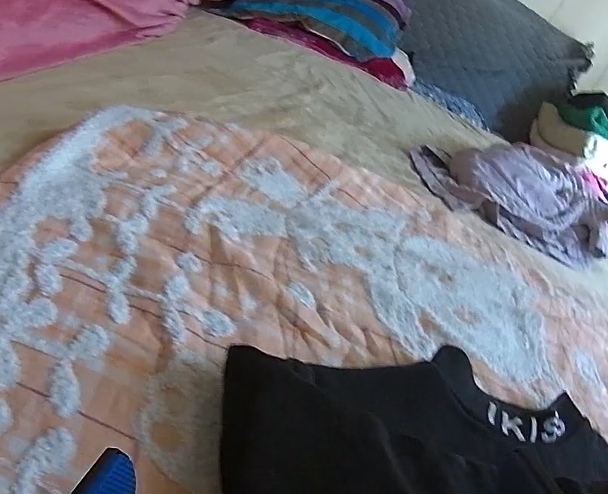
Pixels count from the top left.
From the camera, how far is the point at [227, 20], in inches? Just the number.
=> 56.4
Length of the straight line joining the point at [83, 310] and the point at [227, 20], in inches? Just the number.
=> 57.5
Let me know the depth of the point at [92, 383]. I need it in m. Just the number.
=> 0.192
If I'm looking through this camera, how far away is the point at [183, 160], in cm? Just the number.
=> 40.8
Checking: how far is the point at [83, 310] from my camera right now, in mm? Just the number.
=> 224
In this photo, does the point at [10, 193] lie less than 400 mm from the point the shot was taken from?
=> yes
